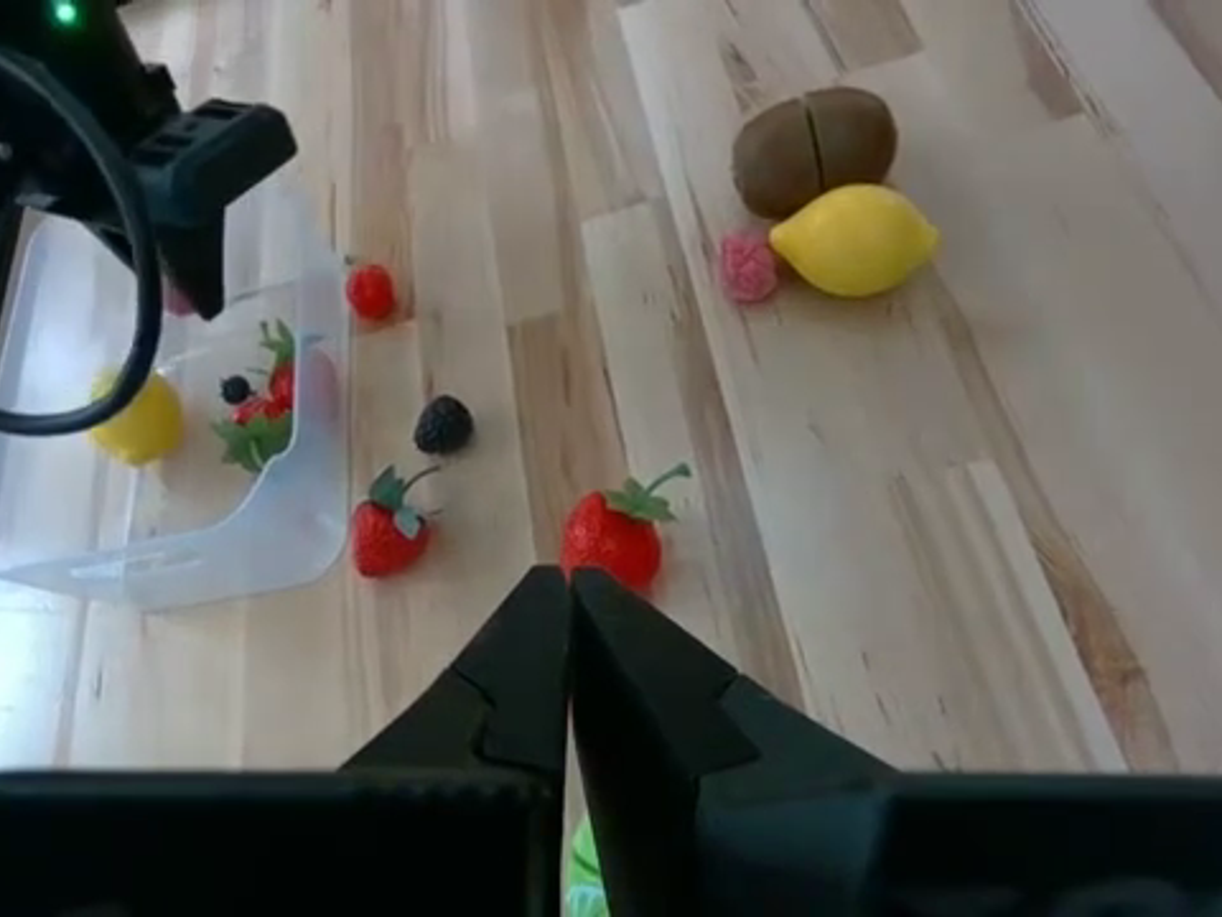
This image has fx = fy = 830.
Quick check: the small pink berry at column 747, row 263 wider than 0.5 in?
Yes

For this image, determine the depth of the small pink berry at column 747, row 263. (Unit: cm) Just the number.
34.0

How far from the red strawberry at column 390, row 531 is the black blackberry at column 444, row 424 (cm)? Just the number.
5.1

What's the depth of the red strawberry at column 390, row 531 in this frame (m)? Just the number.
0.335

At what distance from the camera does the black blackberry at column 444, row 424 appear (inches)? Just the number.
13.8

